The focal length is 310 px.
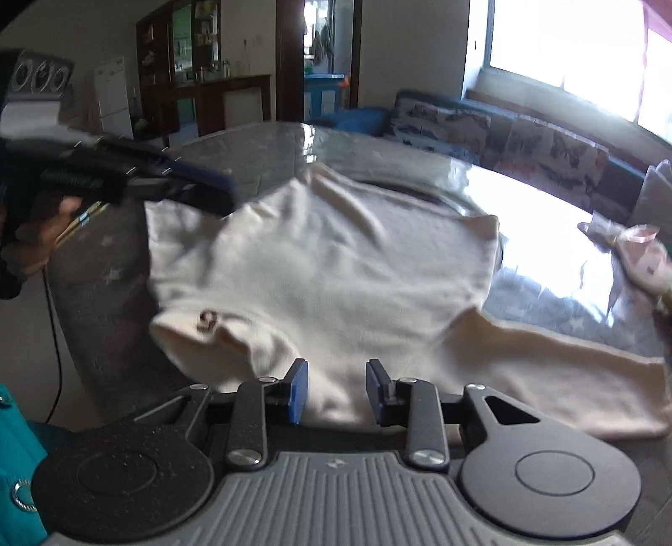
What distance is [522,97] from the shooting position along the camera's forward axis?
173.4 centimetres

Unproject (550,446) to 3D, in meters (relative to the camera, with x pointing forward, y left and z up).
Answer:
(0.050, -0.047, -0.034)

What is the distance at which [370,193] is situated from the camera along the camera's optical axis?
408mm

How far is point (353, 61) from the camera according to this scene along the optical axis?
186.2 cm

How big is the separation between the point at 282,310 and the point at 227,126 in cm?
342.9

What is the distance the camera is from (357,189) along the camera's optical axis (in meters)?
0.415

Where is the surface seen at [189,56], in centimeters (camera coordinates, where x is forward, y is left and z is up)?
(330.1, 217.9, 350.4)

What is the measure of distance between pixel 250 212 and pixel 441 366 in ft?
0.846

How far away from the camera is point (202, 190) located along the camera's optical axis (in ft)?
0.492

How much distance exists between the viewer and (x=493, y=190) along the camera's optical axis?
0.464m

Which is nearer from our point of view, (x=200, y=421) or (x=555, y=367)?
(x=200, y=421)

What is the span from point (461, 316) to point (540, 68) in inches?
109.41

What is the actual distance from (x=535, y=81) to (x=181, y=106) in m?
4.314

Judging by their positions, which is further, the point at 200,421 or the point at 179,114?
the point at 179,114

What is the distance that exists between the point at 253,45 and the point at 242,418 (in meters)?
3.220

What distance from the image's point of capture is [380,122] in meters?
1.707

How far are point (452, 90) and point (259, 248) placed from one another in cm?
201.6

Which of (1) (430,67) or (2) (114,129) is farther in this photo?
(2) (114,129)

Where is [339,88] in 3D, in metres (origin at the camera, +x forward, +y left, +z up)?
(3.210, -0.050, 2.441)

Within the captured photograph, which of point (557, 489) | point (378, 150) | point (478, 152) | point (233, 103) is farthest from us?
point (233, 103)

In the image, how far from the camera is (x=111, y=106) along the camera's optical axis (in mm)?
2830

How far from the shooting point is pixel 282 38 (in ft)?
6.610

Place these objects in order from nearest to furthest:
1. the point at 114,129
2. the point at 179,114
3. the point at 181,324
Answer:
the point at 181,324 → the point at 114,129 → the point at 179,114
